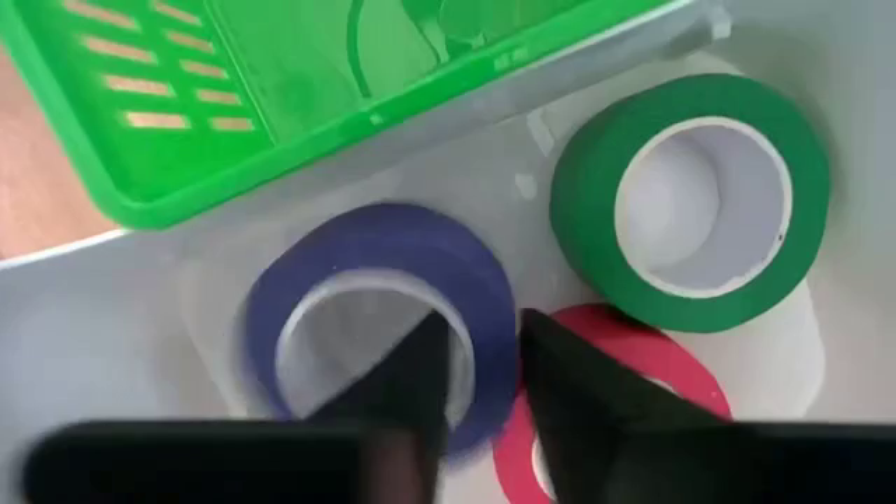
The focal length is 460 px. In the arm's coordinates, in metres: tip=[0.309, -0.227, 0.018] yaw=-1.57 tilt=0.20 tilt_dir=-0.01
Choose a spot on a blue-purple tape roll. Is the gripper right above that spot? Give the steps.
Blue-purple tape roll: at (396, 237)
Going straight down, the gripper lands at: (489, 327)
Offset right in the picture ≈ -0.020 m
Offset up in the picture ≈ 0.023 m
Picture right, in the arm's axes = (cos(yaw), sin(yaw)) = (cos(-1.57), sin(-1.57)) = (0.001, -1.000)
Picture up, in the arm's axes = (-sin(yaw), cos(yaw)) = (1.000, 0.001)
Move = offset right * picture right + offset up * picture up = -0.020 * (0.001, -1.000) + 0.023 * (1.000, 0.001) = (0.023, 0.020) m
New position = tip + move = (0.309, -0.227) + (0.023, 0.020) = (0.332, -0.207) m
Distance to move = sqrt(0.023^2 + 0.020^2) = 0.030 m
Lined up (within 0.02 m)? 0.030 >= 0.02, so no
